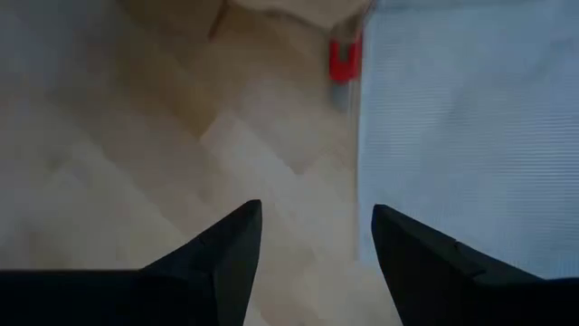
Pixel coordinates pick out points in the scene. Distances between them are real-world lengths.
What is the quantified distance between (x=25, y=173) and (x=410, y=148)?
42.3 cm

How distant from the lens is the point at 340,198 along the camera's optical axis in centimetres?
27.7

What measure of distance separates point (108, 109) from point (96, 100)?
1.8cm

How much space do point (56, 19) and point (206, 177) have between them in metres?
0.247

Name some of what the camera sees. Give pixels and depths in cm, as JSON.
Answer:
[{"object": "pale plastic bag", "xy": [470, 127], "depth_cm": 25.4}]

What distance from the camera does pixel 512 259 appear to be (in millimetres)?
252

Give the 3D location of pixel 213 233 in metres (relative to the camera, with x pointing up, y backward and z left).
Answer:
(-0.018, -0.079, 0.021)

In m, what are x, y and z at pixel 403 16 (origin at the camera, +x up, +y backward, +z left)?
(0.131, -0.258, -0.099)

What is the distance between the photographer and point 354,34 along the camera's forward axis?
266mm

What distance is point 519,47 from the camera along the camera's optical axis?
0.801ft

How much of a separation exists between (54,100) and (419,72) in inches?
15.18

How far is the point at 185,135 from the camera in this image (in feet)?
0.990

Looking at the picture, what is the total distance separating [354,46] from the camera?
0.266 meters

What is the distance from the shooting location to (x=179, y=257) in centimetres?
6.5

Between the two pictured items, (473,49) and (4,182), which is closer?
(473,49)

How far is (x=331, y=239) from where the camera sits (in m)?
0.280
